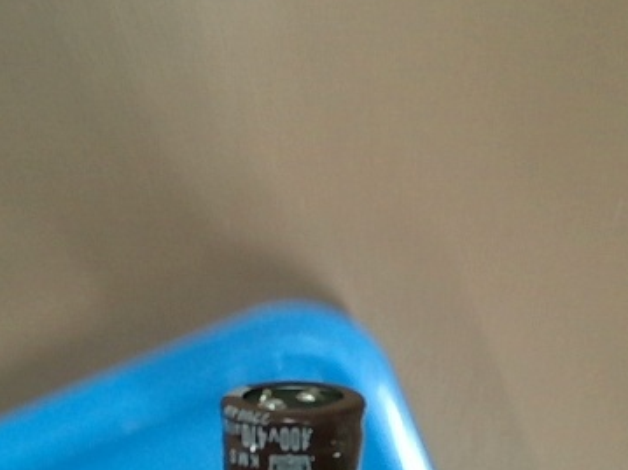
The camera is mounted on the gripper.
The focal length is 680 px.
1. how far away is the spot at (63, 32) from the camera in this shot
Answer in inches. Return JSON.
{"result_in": 9.5}
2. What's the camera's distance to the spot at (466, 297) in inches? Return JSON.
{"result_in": 10.0}
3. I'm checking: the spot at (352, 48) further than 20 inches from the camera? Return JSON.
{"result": false}
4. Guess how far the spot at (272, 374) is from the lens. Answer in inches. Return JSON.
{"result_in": 9.0}
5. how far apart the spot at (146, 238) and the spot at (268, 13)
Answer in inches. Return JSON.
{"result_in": 3.6}
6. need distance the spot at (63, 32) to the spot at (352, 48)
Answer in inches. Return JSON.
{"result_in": 3.9}
